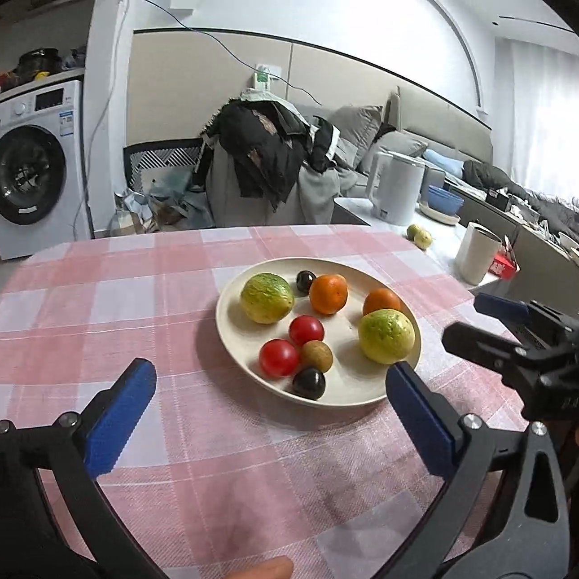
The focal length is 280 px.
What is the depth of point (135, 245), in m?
0.393
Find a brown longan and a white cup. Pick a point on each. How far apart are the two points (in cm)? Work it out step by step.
Brown longan: at (316, 355), depth ≈ 21.7 cm
White cup: at (478, 253), depth ≈ 53.5 cm
Gap in the image plane ≈ 48.8 cm
Depth gap = 53.5 - 21.7 = 31.8 cm
Distance = √(gap in the image plane² + depth gap²) = √(48.8² + 31.8²) = 58.2 cm
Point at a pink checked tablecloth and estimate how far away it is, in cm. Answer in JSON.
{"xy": [143, 314], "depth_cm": 27.5}
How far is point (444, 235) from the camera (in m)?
0.834
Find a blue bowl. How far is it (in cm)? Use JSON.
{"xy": [444, 199], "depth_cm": 92.9}
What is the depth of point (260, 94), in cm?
111.6
